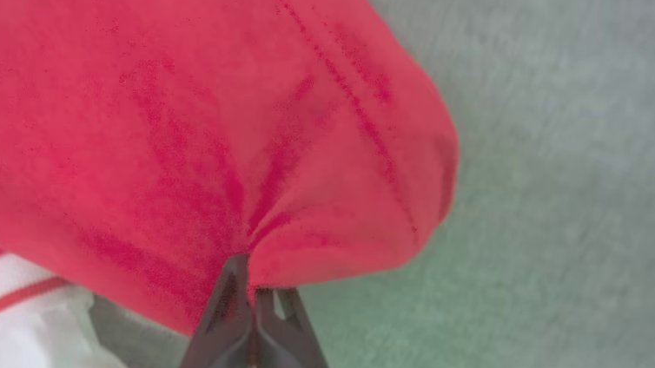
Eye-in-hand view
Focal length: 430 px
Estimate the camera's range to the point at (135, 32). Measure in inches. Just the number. 4.1
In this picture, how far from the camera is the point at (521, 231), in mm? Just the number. 129
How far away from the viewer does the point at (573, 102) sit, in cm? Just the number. 12.7
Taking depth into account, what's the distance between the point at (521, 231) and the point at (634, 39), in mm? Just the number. 58
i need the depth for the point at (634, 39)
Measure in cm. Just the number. 12.7
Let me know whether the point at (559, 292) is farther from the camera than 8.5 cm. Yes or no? yes
